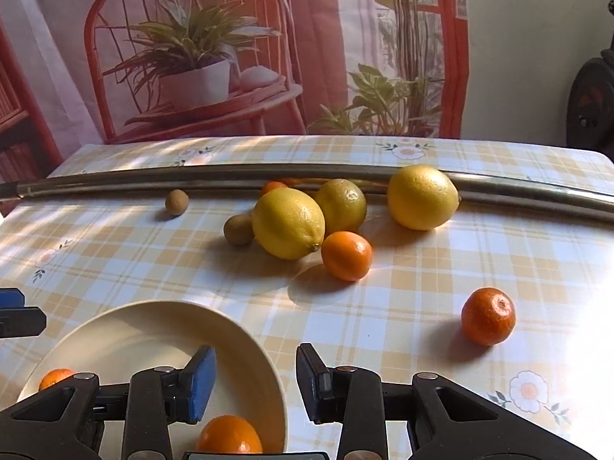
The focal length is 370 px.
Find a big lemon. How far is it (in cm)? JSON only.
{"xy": [287, 218], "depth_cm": 27.5}
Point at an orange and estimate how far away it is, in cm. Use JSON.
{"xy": [347, 254], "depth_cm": 26.3}
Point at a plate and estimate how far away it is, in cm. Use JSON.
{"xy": [139, 336], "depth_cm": 26.7}
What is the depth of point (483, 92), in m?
1.040
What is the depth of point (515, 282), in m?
0.239
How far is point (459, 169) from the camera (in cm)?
35.8
